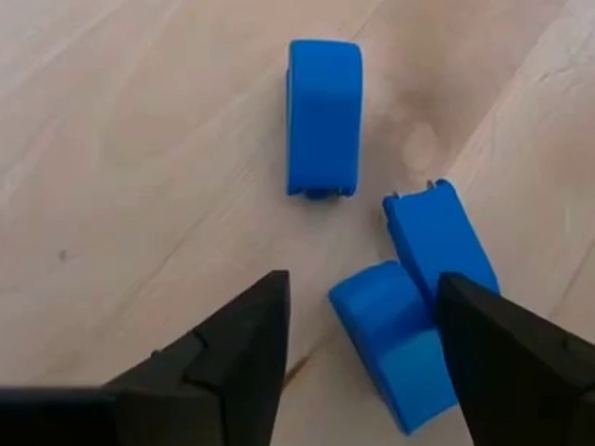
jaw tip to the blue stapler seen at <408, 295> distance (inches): 0.3
